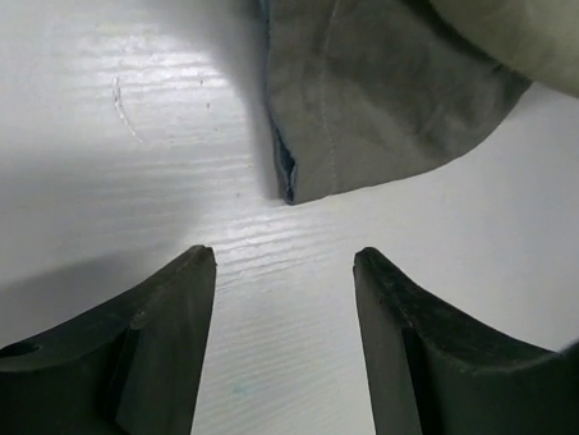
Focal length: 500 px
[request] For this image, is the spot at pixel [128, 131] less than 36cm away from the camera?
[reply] Yes.
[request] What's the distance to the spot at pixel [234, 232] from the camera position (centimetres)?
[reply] 18.9cm.
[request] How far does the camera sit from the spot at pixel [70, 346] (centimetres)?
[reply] 7.9cm.
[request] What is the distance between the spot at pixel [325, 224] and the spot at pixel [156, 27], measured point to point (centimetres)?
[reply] 10.3cm.
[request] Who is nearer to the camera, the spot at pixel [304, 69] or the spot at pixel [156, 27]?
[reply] The spot at pixel [156, 27].
